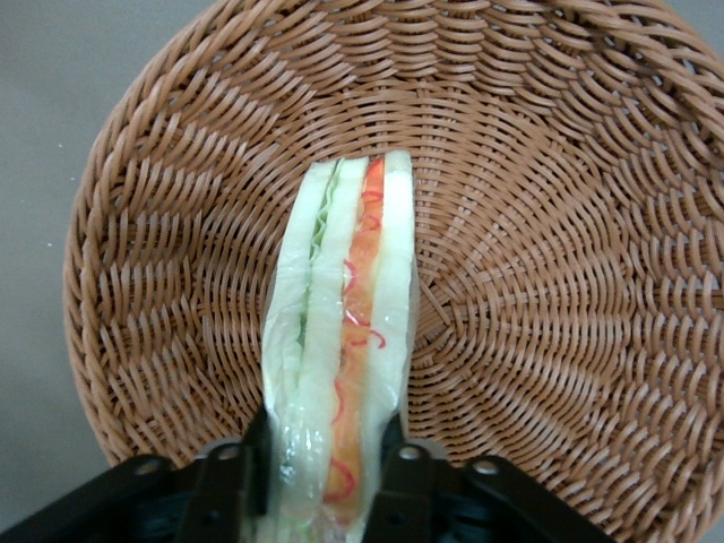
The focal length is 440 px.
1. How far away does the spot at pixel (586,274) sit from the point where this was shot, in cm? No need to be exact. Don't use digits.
twenty-one centimetres
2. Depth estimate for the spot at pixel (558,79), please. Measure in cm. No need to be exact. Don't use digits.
eighteen centimetres
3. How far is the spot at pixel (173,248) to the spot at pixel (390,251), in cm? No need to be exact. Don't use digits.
twelve centimetres
